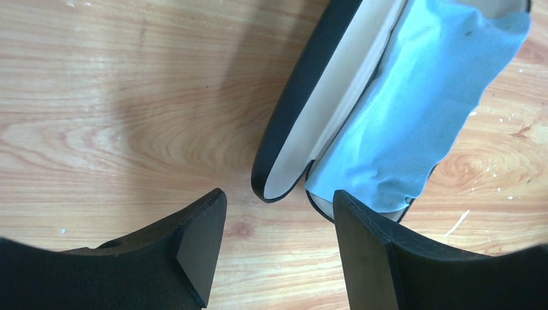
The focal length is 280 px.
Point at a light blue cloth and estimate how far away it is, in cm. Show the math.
Position in the image: (452, 48)
Opposite edges: (375, 78), (462, 127)
Apparent span = √((462 − 375)² + (127 − 78)²) = 100 px
Real span ≈ 5.2 cm
Distance from the camera = focal length × real span ÷ apparent span = 280 × 5.2 ÷ 100 = 14.6 cm
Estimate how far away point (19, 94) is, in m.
0.117
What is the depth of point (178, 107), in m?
0.141
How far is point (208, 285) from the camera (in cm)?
11.8
